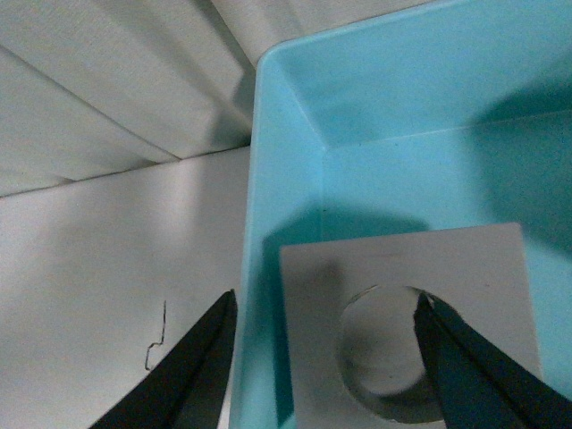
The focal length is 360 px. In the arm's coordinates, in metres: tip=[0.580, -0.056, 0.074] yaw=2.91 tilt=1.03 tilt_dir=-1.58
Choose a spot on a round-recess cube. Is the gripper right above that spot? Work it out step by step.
Round-recess cube: at (465, 278)
Spot straight below the gripper: (349, 328)
Offset right in the picture: about 0.048 m
Offset up in the picture: about 0.016 m
Picture right, in the arm's axes = (cos(yaw), sin(yaw)) = (cos(2.91), sin(2.91)) = (-0.973, 0.230)
Picture up, in the arm's axes = (-sin(yaw), cos(yaw)) = (-0.230, -0.973)
Move = offset right * picture right + offset up * picture up = 0.048 * (-0.973, 0.230) + 0.016 * (-0.230, -0.973) = (-0.050, -0.005) m
Target = tip + move = (0.580, -0.056) + (-0.050, -0.005) = (0.530, -0.061) m
Distance to move = sqrt((-0.050)^2 + (-0.005)^2) = 0.050 m
Lined up (within 0.02 m)? 0.050 >= 0.02, so no
